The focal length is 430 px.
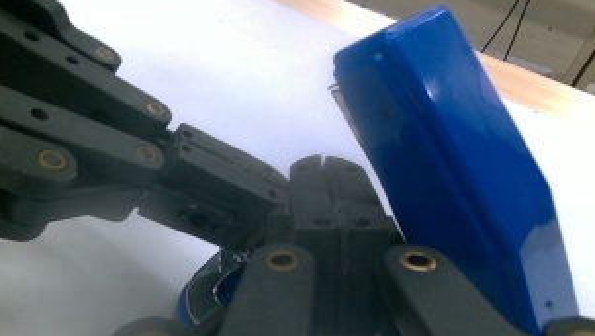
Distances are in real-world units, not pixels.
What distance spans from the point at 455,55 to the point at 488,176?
22mm

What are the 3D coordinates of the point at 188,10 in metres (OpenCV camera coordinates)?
(-0.081, -0.118, 0.314)

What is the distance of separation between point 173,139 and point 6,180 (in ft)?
0.147

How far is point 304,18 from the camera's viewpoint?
32.2 centimetres

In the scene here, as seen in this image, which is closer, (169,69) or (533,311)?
(533,311)

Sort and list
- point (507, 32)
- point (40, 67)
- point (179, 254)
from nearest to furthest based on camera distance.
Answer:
point (40, 67), point (179, 254), point (507, 32)

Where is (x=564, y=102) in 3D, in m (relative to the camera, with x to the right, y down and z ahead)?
(0.197, -0.049, 0.318)

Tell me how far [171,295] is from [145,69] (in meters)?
0.154

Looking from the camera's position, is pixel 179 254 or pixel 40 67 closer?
pixel 40 67

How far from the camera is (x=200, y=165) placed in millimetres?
108

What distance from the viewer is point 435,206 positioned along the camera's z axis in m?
0.073

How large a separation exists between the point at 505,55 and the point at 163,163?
1.266m

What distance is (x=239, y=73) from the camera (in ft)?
0.847

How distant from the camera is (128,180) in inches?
3.87

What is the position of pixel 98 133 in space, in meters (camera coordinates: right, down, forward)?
(-0.045, -0.008, 0.094)

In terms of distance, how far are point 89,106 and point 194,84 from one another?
0.458ft

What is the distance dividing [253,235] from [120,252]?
6.7 cm

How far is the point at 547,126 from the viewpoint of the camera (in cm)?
25.1

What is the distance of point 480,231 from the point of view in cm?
7.1

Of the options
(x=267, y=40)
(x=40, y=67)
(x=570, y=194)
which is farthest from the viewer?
(x=267, y=40)

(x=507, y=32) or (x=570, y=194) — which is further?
(x=507, y=32)

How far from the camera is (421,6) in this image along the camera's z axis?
1290mm

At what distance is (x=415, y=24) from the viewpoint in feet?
0.241
